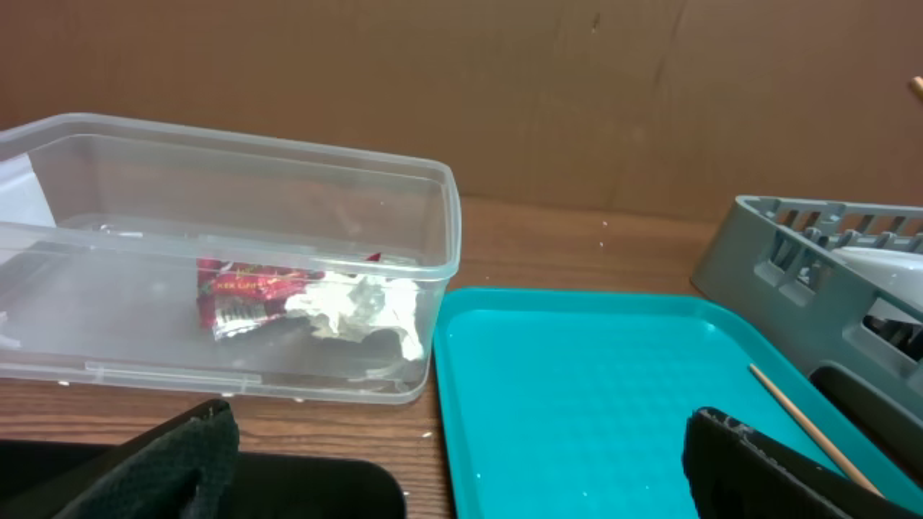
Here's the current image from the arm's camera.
[request] Lateral offset, tool tip to the teal tray at x=579, y=372, in mm?
[reply] Right by 90 mm
[request] Is the teal tray at x=579, y=372 beyond where the jaws end up after a 90 mm advance along their pointing direction? Answer yes or no.
[reply] Yes
